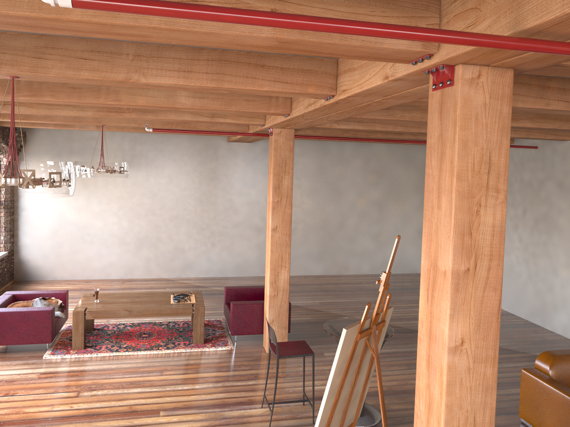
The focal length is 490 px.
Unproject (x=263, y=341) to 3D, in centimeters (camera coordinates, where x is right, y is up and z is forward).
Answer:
(-30, -215, 700)

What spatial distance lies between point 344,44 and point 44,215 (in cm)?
982

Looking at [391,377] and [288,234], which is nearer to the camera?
[391,377]

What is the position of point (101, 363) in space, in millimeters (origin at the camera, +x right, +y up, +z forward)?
(-2322, -2194, 6242)

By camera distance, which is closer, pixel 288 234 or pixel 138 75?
pixel 138 75

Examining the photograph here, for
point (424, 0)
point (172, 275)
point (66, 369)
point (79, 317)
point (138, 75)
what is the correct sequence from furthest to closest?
point (172, 275) → point (79, 317) → point (66, 369) → point (138, 75) → point (424, 0)

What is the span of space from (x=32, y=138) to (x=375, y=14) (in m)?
9.81

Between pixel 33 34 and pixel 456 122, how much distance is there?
8.91ft

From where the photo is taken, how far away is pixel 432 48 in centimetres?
228

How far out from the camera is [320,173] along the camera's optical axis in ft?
38.3

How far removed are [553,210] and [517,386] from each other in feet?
11.1

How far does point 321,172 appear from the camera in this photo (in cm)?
1166

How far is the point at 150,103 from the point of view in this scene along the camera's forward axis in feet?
15.8

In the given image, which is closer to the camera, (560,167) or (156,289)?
(560,167)

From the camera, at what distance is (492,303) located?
2428mm

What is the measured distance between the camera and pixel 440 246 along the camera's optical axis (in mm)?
2464

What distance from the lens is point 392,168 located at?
12.1 meters

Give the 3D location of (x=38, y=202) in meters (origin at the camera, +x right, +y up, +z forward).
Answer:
(-5.17, -0.24, 10.32)

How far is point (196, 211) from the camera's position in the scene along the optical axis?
11065mm

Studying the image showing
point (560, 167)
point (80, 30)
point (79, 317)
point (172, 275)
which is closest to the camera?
point (80, 30)

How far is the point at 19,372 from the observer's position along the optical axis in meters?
5.92

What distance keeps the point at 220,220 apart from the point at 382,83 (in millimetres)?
8609

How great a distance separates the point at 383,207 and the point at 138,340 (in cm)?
697
